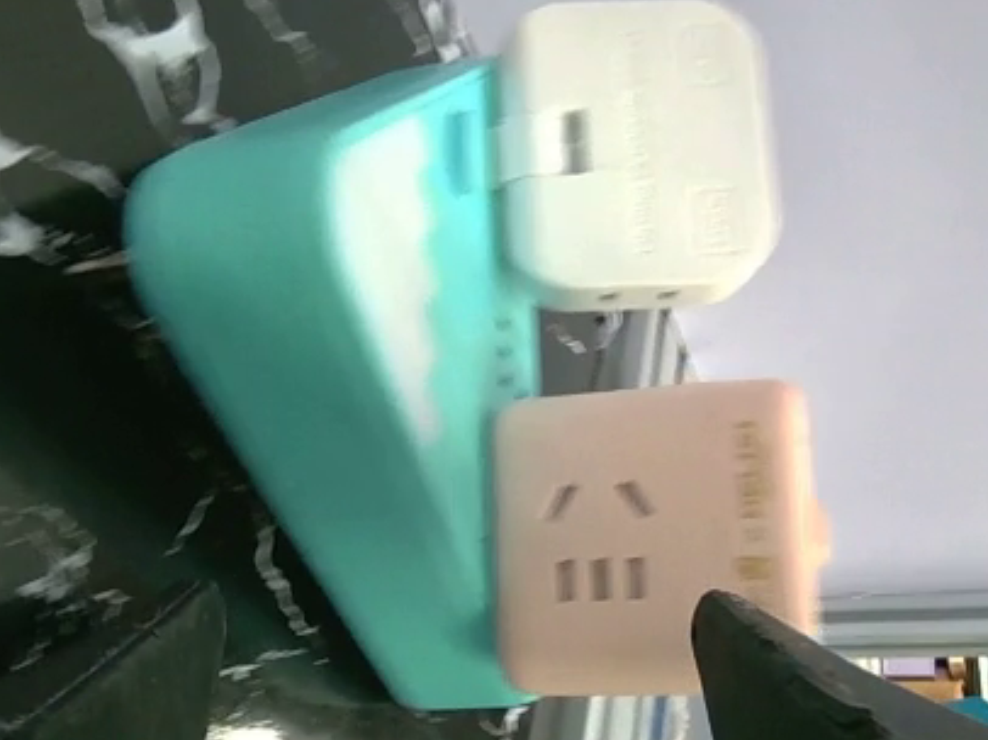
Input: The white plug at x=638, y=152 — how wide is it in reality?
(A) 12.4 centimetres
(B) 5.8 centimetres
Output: B
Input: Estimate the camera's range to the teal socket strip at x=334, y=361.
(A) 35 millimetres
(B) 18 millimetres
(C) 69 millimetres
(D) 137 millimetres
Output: D
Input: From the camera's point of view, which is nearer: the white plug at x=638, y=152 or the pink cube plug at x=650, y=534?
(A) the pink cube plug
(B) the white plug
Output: A
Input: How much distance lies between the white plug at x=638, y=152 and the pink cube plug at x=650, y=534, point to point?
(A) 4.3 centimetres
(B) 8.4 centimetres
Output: B
